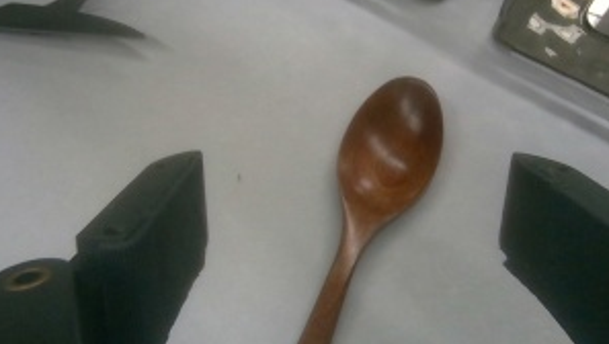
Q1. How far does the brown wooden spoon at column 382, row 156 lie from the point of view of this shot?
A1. 18.3 centimetres, roughly.

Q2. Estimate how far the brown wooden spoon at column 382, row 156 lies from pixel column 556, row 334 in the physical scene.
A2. Roughly 9.2 centimetres in a straight line.

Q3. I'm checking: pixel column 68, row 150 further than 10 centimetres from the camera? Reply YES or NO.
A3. YES.

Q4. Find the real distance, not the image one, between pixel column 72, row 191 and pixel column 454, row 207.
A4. Around 17.1 centimetres.

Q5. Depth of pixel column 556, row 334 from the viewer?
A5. 16.4 centimetres.

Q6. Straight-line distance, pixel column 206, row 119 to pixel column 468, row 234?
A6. About 13.0 centimetres apart.

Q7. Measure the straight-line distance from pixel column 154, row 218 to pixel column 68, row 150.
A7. Just about 16.9 centimetres.

